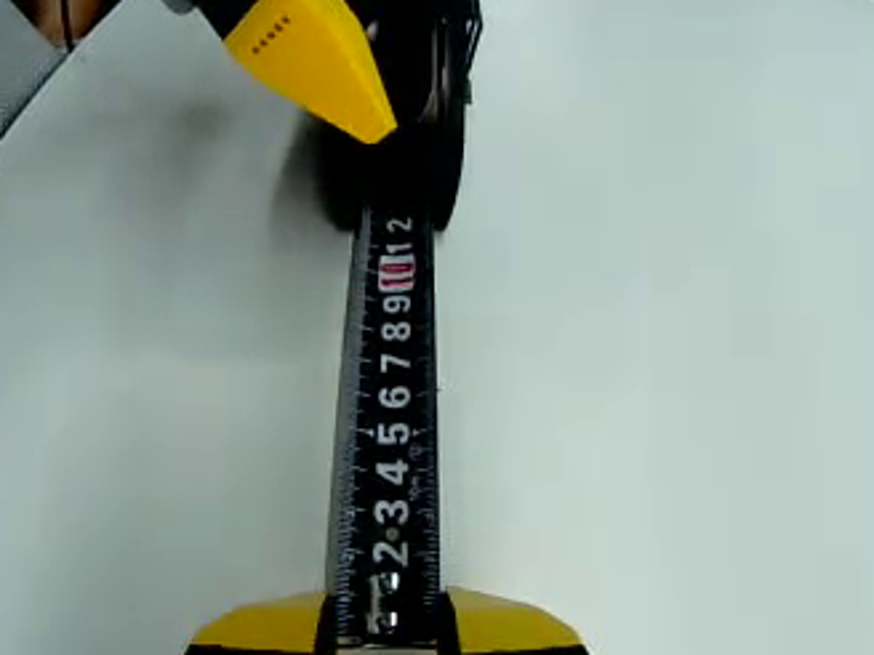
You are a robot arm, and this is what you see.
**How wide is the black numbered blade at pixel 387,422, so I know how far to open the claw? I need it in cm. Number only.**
2.3

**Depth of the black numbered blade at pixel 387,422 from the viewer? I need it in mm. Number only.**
137

